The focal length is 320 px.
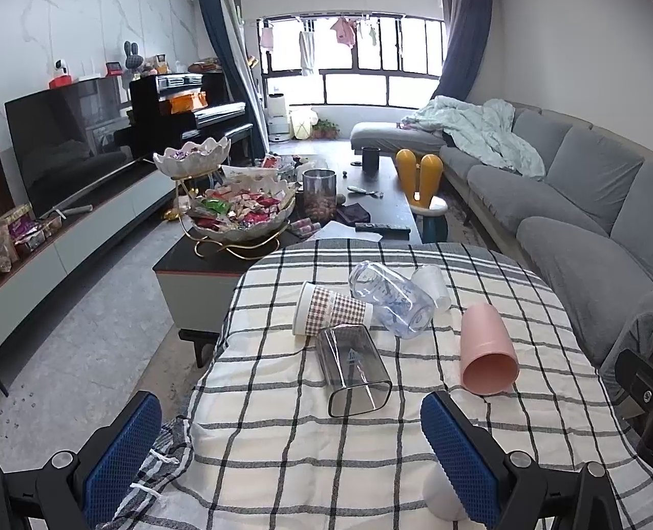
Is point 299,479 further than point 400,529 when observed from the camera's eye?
Yes

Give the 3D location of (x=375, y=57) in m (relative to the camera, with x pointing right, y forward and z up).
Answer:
(0.813, 3.923, 3.117)

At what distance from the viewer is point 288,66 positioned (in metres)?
4.06

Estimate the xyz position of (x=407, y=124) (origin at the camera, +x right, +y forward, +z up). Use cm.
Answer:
(77.2, 266.6, 131.8)

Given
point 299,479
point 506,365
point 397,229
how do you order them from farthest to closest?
1. point 397,229
2. point 506,365
3. point 299,479

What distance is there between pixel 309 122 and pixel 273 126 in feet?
1.75

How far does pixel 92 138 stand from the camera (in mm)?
1526

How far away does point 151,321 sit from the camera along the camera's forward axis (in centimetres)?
114.1

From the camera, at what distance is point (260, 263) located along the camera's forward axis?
0.56 m

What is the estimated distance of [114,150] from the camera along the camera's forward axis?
5.835 ft

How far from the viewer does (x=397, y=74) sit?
4.07 metres

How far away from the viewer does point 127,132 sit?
1880mm

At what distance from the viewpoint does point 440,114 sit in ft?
8.01

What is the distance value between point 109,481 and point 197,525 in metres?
0.19

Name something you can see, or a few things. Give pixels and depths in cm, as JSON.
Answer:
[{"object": "checked table", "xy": [320, 493], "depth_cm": 23.2}, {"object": "white cup", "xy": [440, 496], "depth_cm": 21.2}]

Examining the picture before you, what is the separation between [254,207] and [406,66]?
14.885ft

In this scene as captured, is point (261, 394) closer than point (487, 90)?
Yes

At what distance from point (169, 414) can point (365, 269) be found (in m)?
0.76
